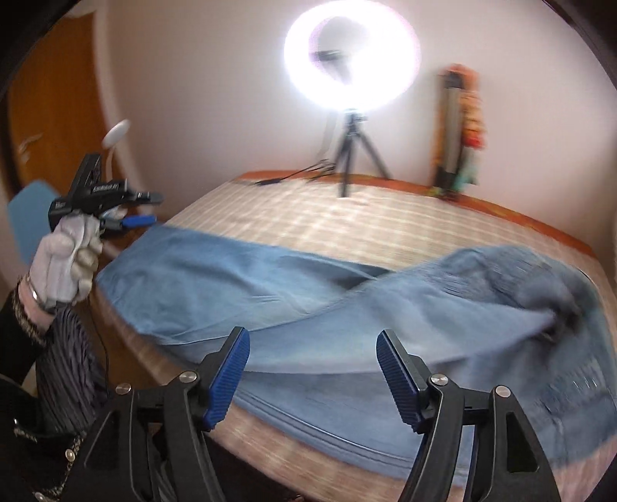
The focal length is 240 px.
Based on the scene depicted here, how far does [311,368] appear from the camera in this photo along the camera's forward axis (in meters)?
0.227

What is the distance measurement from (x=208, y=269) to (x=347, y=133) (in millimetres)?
421

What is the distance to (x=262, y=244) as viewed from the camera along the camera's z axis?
41.5cm

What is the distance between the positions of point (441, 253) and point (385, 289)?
0.503 ft

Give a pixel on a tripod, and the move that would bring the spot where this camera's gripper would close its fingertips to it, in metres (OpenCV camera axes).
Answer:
(349, 153), offset (0.085, -0.287, 0.370)

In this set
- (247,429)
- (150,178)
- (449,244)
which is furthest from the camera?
(150,178)

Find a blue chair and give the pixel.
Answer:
[27,216]

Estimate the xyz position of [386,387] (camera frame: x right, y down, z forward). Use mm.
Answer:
(73, 119, 203)

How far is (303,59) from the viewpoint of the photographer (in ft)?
1.450

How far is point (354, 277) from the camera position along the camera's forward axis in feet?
1.047

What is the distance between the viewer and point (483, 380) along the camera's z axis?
183mm

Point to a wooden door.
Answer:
[57,127]

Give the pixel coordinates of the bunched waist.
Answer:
[539,294]

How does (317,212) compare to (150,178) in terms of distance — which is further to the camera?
(150,178)

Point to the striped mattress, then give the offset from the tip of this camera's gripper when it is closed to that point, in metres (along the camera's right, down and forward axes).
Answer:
[347, 216], offset (0.070, -0.129, 0.330)

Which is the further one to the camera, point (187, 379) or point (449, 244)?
point (449, 244)

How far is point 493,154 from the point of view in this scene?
401 mm

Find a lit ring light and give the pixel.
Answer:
(350, 58)

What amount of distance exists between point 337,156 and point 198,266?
442 millimetres

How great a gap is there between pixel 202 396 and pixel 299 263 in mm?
300

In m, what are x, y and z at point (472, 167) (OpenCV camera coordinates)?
(0.365, -0.219, 0.417)

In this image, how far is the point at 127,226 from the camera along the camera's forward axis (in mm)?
175

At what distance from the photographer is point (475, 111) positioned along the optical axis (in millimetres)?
332
